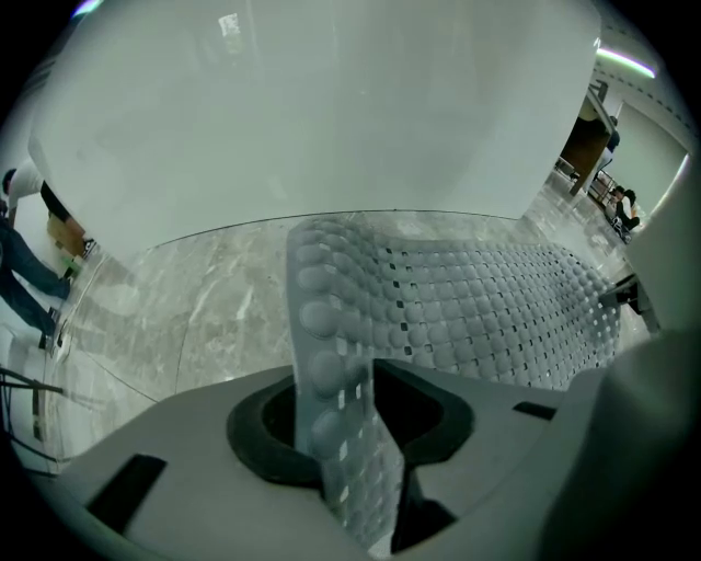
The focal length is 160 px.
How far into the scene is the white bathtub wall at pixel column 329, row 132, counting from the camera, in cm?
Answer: 18.1
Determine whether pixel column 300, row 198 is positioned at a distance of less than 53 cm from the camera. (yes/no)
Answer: Yes
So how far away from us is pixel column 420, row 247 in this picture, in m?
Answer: 0.233
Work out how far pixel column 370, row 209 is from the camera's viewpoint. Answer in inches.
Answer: 11.7
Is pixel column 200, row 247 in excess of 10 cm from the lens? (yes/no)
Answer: Yes
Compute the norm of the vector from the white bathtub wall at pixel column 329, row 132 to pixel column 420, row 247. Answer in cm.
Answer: 21.0
